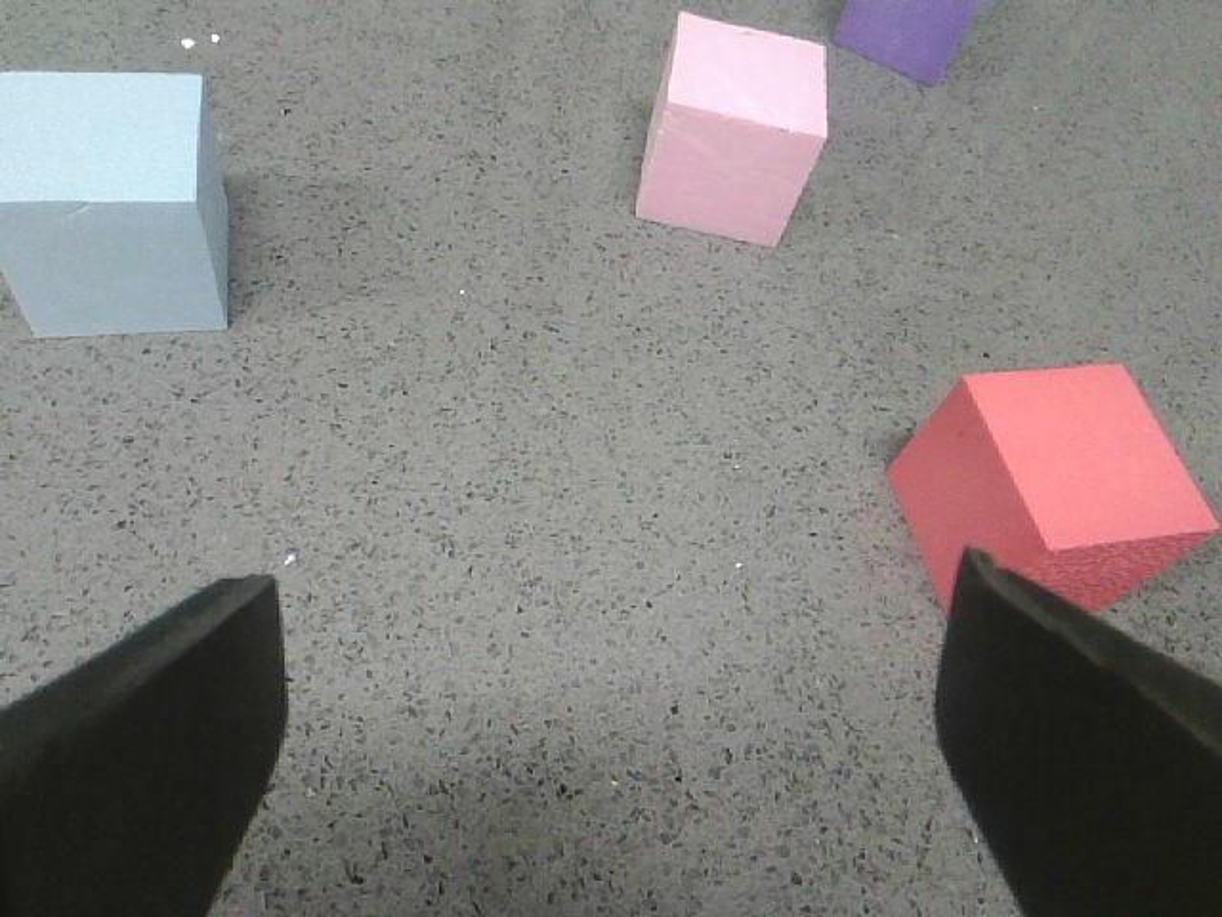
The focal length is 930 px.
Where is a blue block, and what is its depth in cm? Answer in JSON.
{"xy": [111, 191], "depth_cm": 27.5}
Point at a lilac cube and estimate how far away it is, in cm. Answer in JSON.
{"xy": [909, 37], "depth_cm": 47.4}
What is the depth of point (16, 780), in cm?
6.1
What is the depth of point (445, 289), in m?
0.356
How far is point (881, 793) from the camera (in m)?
0.276
